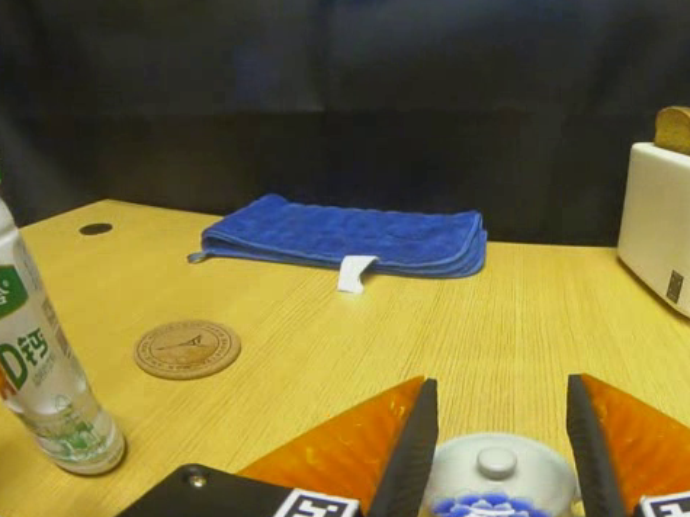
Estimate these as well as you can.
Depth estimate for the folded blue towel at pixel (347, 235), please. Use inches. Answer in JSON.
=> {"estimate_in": 22.8}
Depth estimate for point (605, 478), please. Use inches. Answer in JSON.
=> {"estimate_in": 3.2}
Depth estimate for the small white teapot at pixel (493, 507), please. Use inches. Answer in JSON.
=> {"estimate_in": 5.1}
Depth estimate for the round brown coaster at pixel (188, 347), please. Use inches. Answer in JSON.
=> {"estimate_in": 14.2}
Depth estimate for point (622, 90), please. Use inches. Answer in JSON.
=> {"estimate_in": 18.8}
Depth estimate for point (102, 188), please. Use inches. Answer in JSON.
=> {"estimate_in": 32.2}
